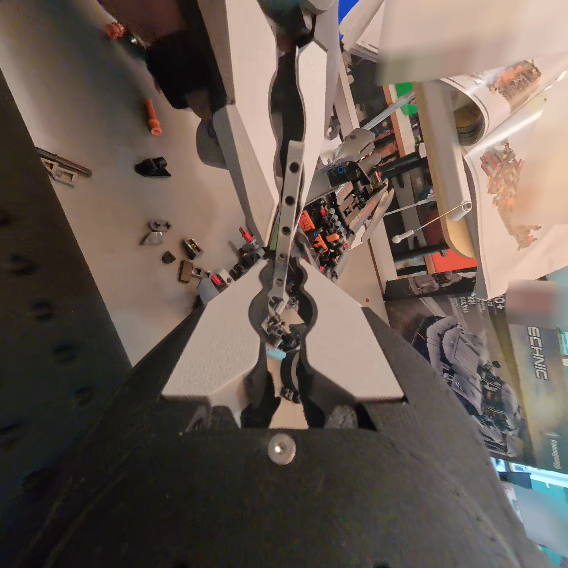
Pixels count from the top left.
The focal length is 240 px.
What's the camera depth reading for the point at x=183, y=179? Reply in plain English. -> Close to 19.6 centimetres.
Estimate the distance that separates the point at x=211, y=29 and the counter at x=101, y=196. Reply in plain English. -> It's about 11.5 centimetres.
Estimate the depth separation of the counter at x=101, y=196 relative to the point at x=316, y=349. Reply in plain English. -> It's 7.2 centimetres farther away.
is the point at x=211, y=29 behind the point at x=317, y=153 depth-wise -> no
Next, the distance between the point at x=183, y=179 and the point at x=1, y=178. Reply in plain English. -> Close to 10.9 centimetres.
What's the depth of the point at x=124, y=122 in this frame? Reply in plain English. -> It's 16.7 centimetres away.
How far would I have to move to get from the point at x=317, y=153 to the point at x=43, y=86 in a straight line? Reply in plain English. -> Estimated: 16.0 centimetres.
Which of the two, the point at x=43, y=86 or the point at x=1, y=178, is further from the camera? Reply in plain English. -> The point at x=43, y=86 sits farther back.
